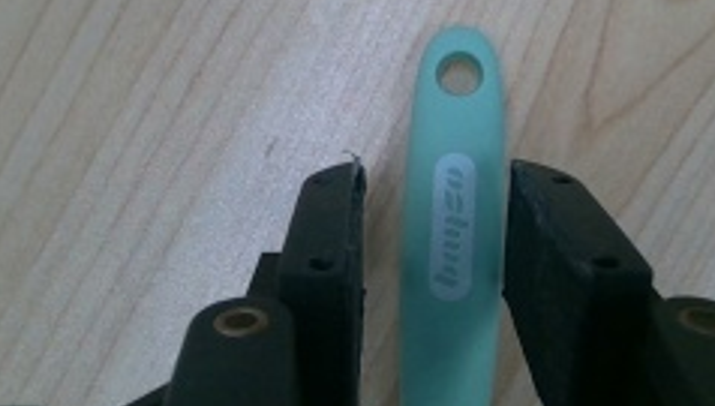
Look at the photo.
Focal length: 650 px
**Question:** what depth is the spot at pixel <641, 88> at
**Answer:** 114 millimeters

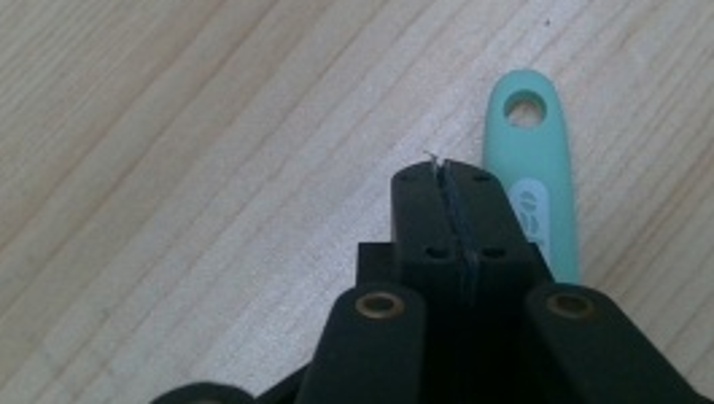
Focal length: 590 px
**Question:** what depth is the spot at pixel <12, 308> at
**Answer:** 131 millimeters

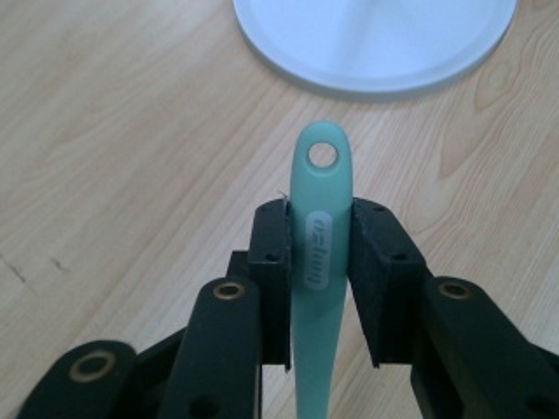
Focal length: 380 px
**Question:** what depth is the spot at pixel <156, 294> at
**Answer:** 225 millimeters

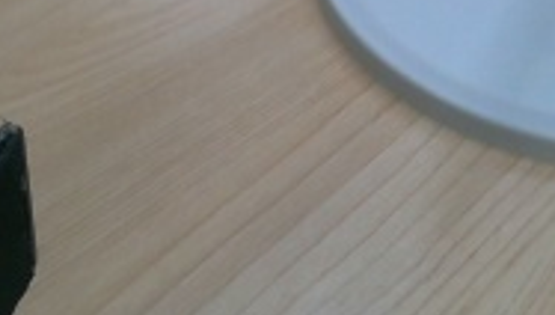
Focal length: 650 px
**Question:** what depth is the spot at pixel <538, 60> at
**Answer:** 233 millimeters

